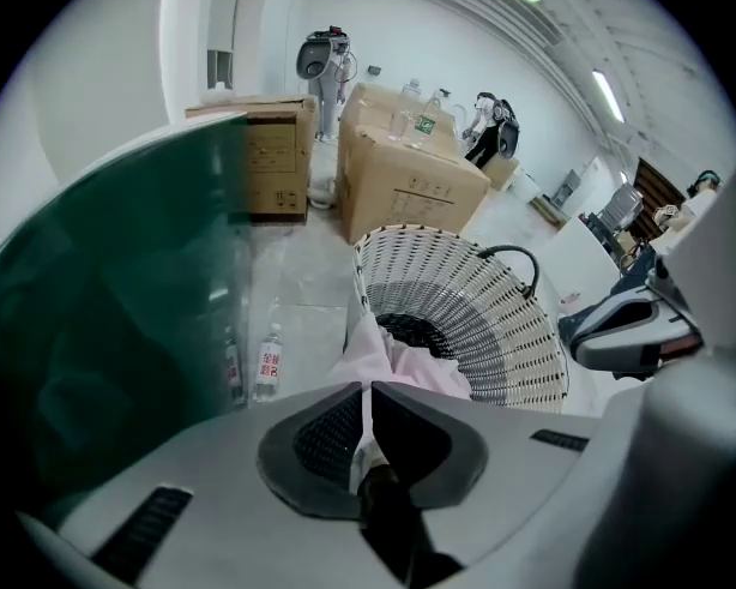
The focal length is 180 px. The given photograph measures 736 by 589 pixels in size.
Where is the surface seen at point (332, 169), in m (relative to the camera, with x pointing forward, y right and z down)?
(1.278, -0.285, -1.011)

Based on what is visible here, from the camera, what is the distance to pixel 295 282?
63.9 centimetres

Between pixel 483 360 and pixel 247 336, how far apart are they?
2.159 feet

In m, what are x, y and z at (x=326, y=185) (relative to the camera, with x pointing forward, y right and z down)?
(1.100, -0.279, -0.741)

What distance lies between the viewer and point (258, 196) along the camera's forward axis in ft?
2.094

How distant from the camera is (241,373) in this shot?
0.367 metres

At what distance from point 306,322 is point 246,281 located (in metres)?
0.234

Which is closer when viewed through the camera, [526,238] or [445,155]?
[445,155]

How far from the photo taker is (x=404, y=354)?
0.447 metres

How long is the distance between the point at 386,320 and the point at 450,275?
0.234 m

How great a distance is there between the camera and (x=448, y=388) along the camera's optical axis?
378 millimetres

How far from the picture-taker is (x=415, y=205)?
2.205 ft

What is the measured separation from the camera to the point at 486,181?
59.8 centimetres

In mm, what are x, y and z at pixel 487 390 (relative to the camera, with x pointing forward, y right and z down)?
(365, 293, 235)

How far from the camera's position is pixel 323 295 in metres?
0.636

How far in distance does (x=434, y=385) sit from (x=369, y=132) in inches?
32.49

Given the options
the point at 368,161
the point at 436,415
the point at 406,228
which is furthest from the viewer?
the point at 368,161

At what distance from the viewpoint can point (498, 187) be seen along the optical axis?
2454 millimetres

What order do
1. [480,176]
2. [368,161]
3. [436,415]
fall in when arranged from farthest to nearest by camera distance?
[480,176], [368,161], [436,415]

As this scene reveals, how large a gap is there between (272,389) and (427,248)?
50.2cm

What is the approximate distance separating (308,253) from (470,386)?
0.737 meters

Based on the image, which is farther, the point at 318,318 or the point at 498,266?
the point at 318,318

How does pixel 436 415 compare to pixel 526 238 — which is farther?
pixel 526 238
